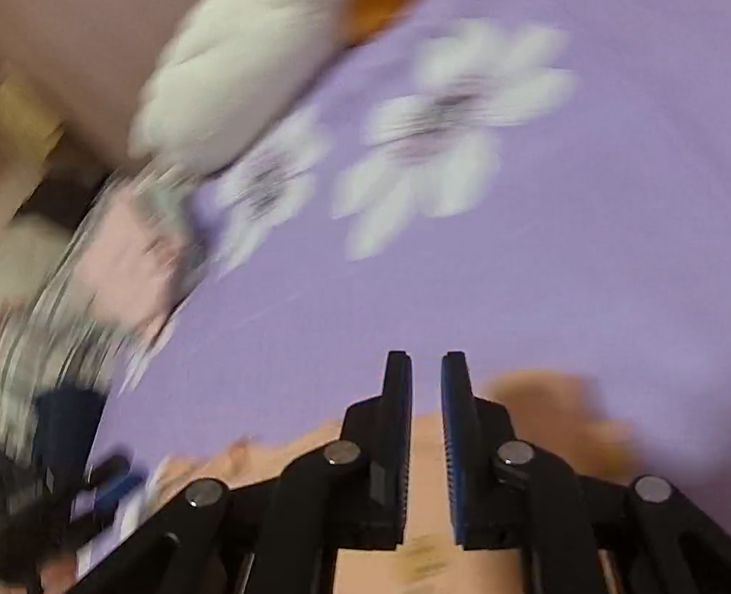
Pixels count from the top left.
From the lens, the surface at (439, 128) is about 355 millimeters away.
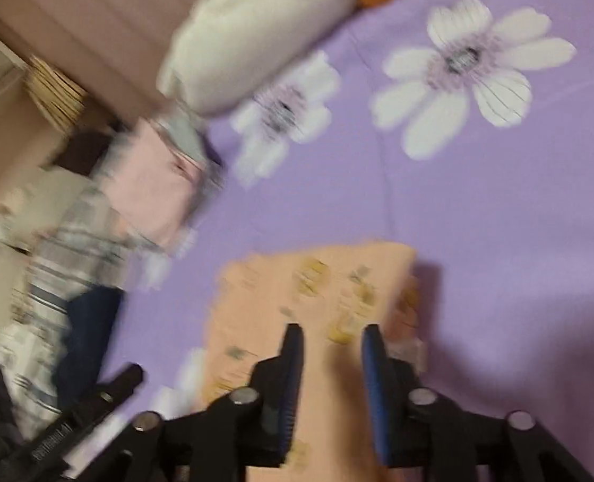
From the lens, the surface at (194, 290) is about 427 millimeters away.
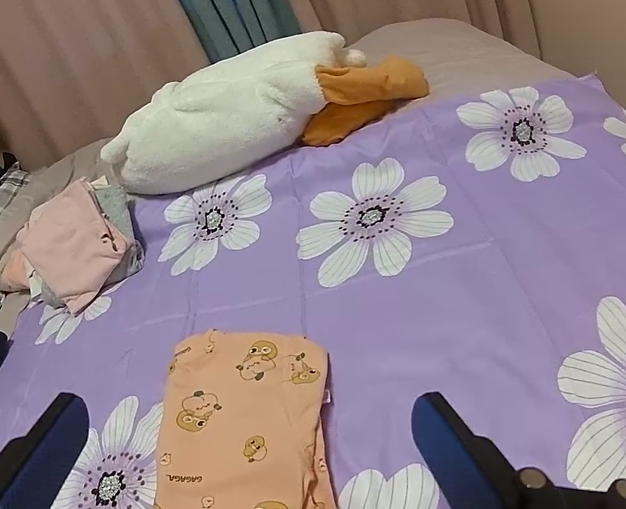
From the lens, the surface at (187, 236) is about 716 millimeters away.
